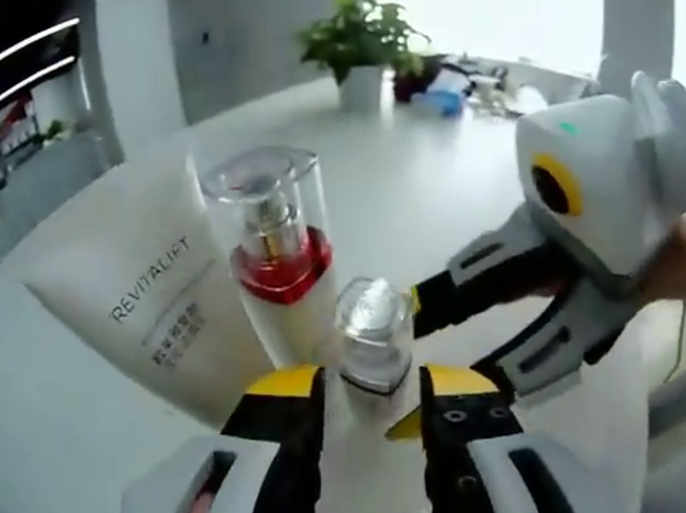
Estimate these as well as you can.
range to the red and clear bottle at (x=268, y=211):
10.3cm
